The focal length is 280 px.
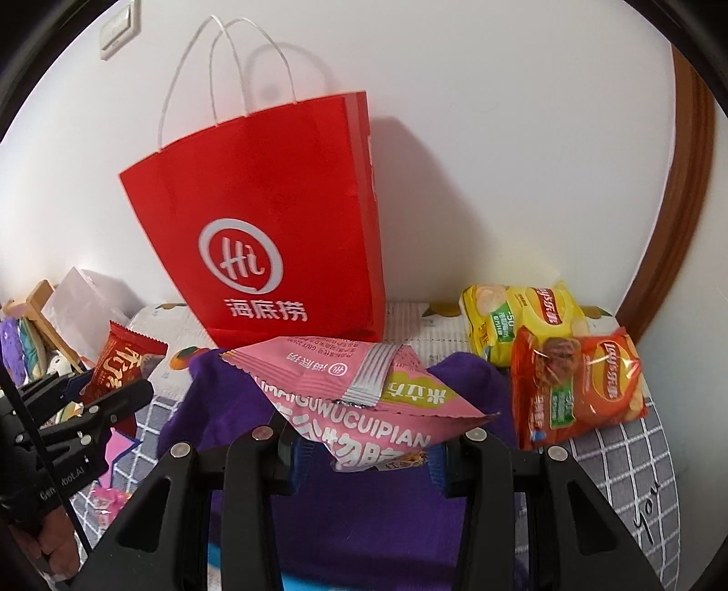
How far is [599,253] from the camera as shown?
1.037 ft

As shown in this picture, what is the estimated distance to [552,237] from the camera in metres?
0.314

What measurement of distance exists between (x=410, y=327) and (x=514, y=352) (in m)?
0.142

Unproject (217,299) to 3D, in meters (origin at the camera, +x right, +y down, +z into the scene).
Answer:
(-0.165, -0.010, 0.272)

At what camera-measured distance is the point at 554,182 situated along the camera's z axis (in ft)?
0.859

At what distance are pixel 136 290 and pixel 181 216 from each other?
1.320ft

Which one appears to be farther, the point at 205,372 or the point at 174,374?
the point at 174,374

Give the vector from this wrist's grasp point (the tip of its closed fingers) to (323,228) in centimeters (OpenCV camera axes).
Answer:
(-3.6, -9.6, 7.2)

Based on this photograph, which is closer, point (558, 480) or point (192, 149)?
point (558, 480)

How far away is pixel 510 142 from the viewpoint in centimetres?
24.0

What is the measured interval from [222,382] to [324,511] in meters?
0.188

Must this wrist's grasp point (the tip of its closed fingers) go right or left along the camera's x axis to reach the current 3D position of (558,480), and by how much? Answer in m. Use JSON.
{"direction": "right", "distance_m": 0.049}

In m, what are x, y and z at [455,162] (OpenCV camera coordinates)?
(0.094, -0.161, 0.267)

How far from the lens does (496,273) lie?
1.189ft

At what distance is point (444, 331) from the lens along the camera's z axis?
350 mm

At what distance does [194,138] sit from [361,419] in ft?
0.697

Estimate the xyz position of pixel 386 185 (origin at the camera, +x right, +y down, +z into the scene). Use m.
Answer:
(0.019, -0.139, 0.294)

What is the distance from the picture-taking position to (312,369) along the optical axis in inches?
3.26

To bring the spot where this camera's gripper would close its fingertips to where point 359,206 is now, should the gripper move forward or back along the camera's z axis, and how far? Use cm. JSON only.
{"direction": "forward", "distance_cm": 5.9}

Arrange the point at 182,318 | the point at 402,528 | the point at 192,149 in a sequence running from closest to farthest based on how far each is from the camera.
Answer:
the point at 192,149 < the point at 402,528 < the point at 182,318

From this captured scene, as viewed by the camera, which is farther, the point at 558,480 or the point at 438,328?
the point at 438,328

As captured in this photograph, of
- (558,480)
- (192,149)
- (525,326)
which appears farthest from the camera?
(525,326)

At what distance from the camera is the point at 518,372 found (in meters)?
0.243

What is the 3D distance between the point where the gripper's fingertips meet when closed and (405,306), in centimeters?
26.6

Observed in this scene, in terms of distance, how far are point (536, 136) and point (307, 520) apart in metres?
0.455

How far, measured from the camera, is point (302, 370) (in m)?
0.083

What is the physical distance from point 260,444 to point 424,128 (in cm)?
29.9
